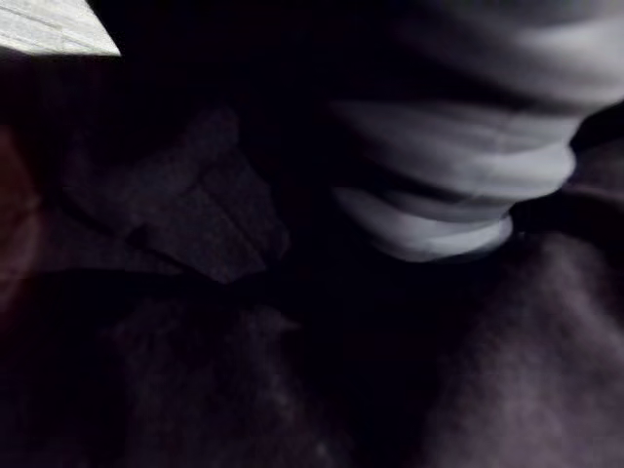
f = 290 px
Using depth, how far is the spot at (53,201) from the spot at (480,440)? In inches, please. Answer in a sentence.

The direct distance between the spot at (53,201) and the spot at (480,440) works out to 5.1 inches.

What distance is the spot at (480,440) from the camera at? In inches, please. Answer in a sentence.

The distance from the camera to the spot at (480,440) is 2.2 inches.

Can you tell me which is farther away, the spot at (53,201) or the spot at (533,180)? Answer in a sentence.

Comparing how far the spot at (53,201) and the spot at (533,180) are from the camera, the farther is the spot at (53,201).

What depth would a depth sensor at the camera report for the spot at (27,249)? In inches, please. Answer in a sentence.

The distance between the camera and the spot at (27,249) comes out to 4.4 inches.

What's the camera depth reading for the spot at (572,277)? In inches, please. Answer in a sentence.

Along the camera's viewing axis, the spot at (572,277) is 2.6 inches out.

Range to the spot at (524,391)? In inches, please. Answer in a sentence.

The depth of the spot at (524,391) is 2.6 inches.

